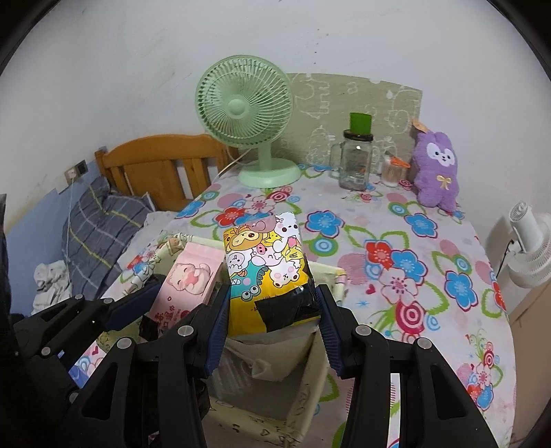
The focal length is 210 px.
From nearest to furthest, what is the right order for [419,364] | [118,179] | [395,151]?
[419,364], [395,151], [118,179]

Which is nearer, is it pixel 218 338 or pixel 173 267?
pixel 218 338

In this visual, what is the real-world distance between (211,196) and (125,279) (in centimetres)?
28.6

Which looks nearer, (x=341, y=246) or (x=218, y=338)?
(x=218, y=338)

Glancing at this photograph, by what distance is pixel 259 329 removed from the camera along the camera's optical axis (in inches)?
3.76

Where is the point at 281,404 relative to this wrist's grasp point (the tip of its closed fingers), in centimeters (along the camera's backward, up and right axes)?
(-3.4, -13.2, 0.7)

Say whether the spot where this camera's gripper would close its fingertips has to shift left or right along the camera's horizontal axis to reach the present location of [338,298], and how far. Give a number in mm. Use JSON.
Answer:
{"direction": "right", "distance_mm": 51}

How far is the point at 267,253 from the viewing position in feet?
0.399

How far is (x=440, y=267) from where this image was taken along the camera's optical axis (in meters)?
0.282

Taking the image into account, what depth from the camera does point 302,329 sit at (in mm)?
105

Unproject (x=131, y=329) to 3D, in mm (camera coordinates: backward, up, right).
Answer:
(-144, -83, -126)

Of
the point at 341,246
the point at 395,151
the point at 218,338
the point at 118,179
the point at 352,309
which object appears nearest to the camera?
the point at 218,338

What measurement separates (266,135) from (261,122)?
0.038m

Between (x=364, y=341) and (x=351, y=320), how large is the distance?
0.017 m

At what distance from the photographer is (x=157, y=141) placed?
696 millimetres

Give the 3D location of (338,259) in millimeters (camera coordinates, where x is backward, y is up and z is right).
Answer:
(-321, -37, 101)

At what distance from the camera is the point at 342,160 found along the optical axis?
457mm

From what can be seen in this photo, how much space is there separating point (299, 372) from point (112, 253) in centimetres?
83.1

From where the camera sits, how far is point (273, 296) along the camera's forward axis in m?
0.105

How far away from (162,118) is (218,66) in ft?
1.598

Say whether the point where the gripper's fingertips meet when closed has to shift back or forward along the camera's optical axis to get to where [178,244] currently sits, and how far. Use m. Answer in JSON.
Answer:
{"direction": "forward", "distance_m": 0.104}

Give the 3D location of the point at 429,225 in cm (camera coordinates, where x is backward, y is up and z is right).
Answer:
(-37.0, 2.4, 33.6)

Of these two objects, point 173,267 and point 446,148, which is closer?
point 173,267

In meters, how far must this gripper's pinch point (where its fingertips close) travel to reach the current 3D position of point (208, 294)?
0.049

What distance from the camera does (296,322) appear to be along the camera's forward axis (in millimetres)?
94

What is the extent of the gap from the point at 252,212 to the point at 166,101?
0.602 meters

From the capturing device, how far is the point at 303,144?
1.949 feet
